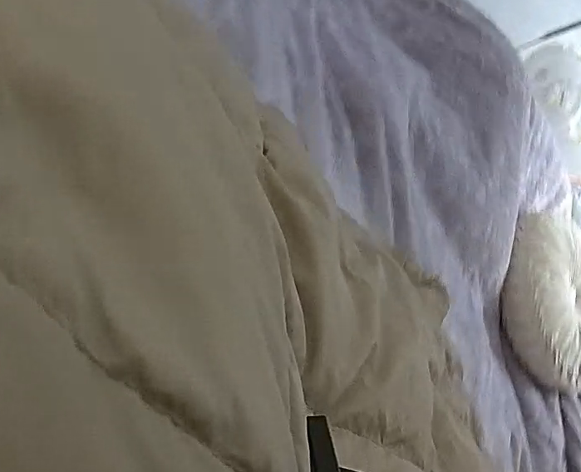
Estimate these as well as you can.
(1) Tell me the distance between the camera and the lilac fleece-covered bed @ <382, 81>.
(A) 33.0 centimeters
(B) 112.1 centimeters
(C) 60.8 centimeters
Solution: C
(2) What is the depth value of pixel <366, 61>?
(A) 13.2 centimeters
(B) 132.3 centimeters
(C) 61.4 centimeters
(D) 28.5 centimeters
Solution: C
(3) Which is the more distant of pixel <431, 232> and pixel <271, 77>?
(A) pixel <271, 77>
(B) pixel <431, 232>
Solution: B
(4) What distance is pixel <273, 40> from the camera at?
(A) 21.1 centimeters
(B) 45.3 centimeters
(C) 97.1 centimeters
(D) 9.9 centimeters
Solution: B
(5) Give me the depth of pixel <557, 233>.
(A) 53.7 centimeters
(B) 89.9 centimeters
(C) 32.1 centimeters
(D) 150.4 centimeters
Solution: B
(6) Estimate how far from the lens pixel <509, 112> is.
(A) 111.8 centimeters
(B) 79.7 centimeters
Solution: B
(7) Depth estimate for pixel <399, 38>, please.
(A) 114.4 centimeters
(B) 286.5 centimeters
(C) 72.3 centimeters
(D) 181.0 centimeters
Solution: C
